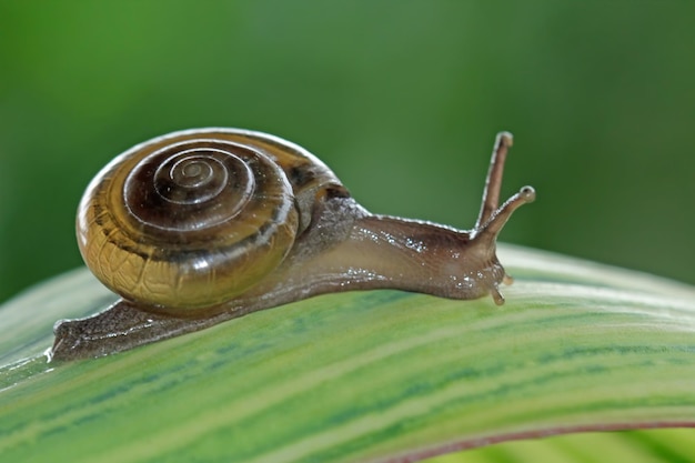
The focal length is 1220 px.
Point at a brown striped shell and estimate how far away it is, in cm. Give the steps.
Location: (197, 215)
Edge pixels: (83, 255), (330, 171)
Size in the image = √((330 − 83)² + (255 − 171)²) = 261 px
Actual size ≈ 1.5 cm
Depth = focal length × actual size ÷ size in the image = 1220 × 1.5 ÷ 261 = 7.0 cm
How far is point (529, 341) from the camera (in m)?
0.06
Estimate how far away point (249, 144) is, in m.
0.07
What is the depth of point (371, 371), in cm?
5.7
